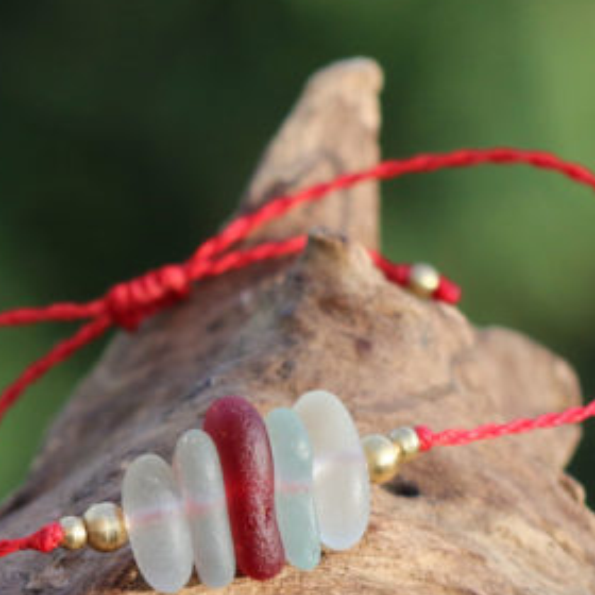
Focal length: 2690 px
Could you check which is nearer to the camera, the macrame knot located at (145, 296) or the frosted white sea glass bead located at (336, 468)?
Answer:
the frosted white sea glass bead
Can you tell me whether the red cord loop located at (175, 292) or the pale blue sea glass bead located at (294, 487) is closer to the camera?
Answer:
the pale blue sea glass bead
